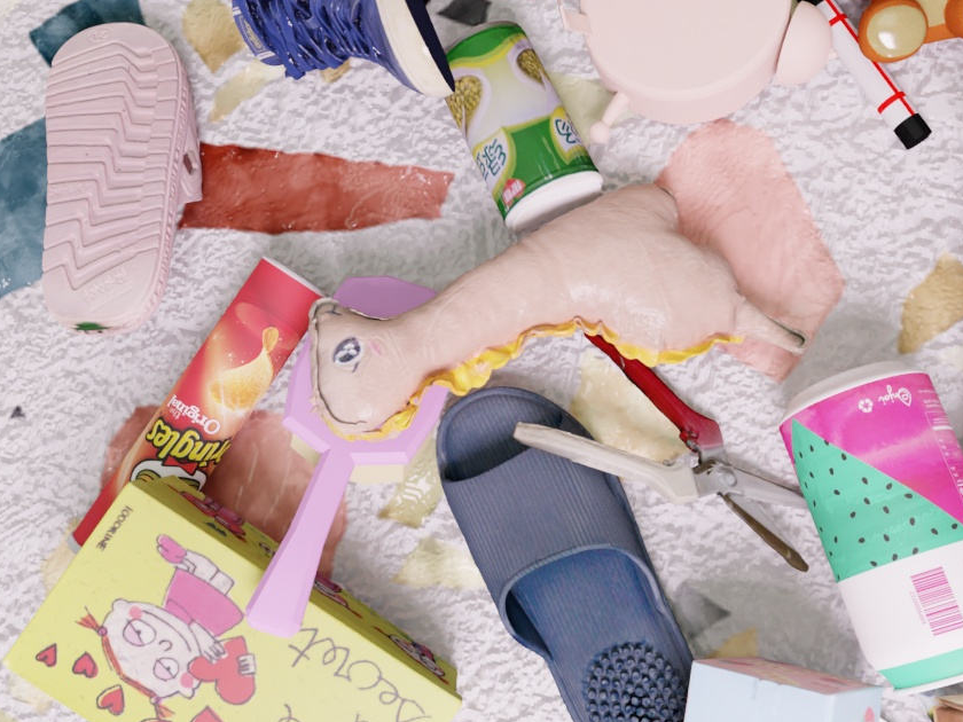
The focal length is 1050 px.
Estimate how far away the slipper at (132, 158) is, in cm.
70.0
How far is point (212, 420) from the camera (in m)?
0.642
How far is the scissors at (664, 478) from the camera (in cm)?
62.3
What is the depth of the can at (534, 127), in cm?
66.7
